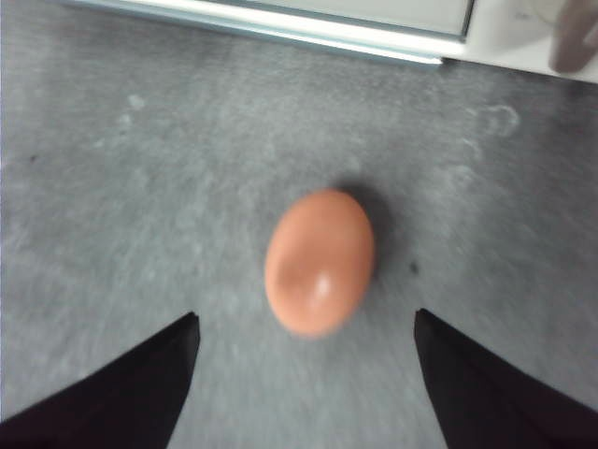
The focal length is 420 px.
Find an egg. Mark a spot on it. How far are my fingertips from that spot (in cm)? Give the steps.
Where the fingertips would meet: at (309, 324), depth: about 12.3 cm
Egg: at (319, 267), depth: about 16.2 cm
Ahead = object depth - fingertip depth = 16.2 - 12.3 = 3.9 cm
Right of the fingertips: about 0.4 cm
Down from the fingertips: about -1.3 cm
Total distance = sqrt(ahead^2 + right^2 + down^2) = sqrt(3.9^2 + 0.4^2 + (-1.3)^2) = 4.1 cm
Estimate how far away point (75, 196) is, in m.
0.23
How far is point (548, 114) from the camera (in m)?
0.18
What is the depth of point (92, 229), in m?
0.22
